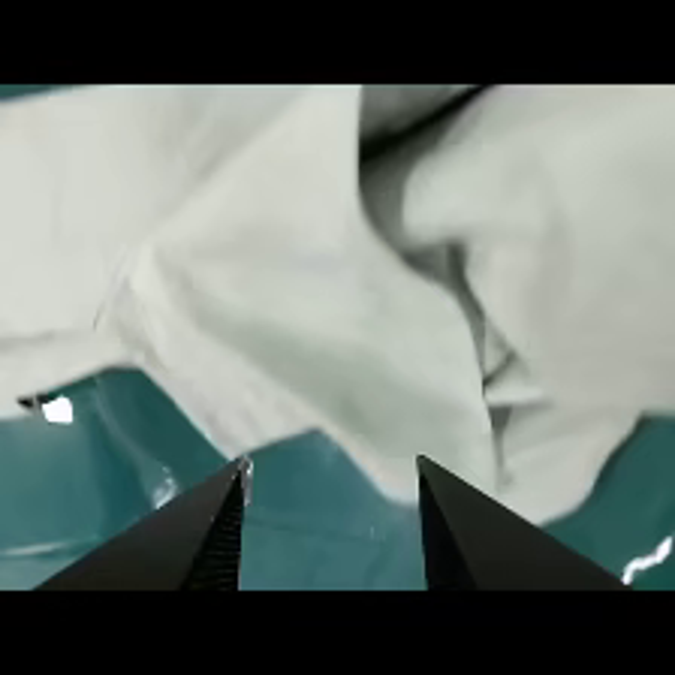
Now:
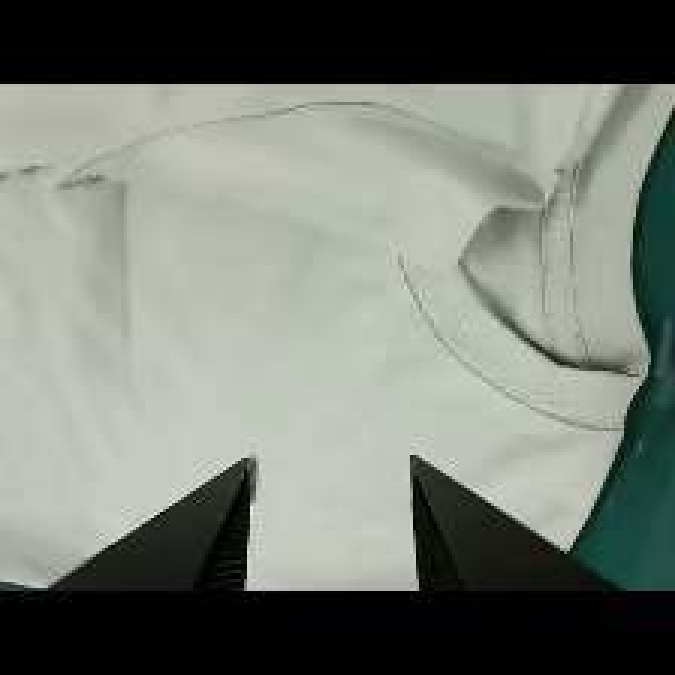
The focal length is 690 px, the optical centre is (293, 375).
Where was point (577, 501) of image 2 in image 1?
out of view
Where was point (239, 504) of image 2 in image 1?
on the gripper
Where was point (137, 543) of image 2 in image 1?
on the gripper
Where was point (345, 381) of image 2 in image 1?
out of view
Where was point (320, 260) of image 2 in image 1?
out of view
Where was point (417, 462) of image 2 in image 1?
on the gripper
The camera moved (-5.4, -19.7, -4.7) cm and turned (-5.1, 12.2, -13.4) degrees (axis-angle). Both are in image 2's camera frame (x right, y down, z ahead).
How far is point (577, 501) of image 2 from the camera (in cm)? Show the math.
Same point in image 1: out of view, so can't triangulate
Depth by eye ≈ 29.0 cm
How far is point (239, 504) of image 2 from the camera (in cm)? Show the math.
Same point in image 1: it moves with the camera, so can't triangulate
Depth by eye ≈ 14.7 cm
